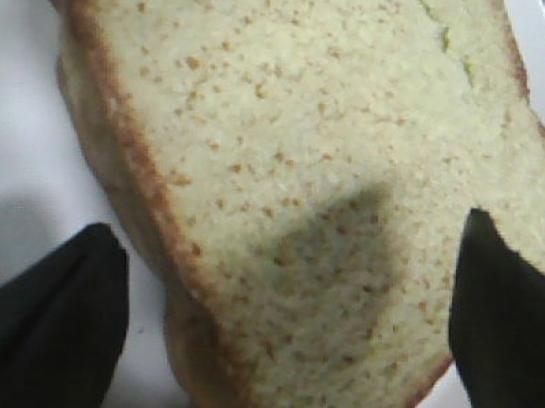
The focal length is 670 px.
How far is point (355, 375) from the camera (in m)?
0.139
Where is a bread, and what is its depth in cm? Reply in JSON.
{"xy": [290, 70], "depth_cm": 14.0}
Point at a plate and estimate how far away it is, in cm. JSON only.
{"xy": [2, 185], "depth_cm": 14.0}
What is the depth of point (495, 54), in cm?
17.0
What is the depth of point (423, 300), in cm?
14.9
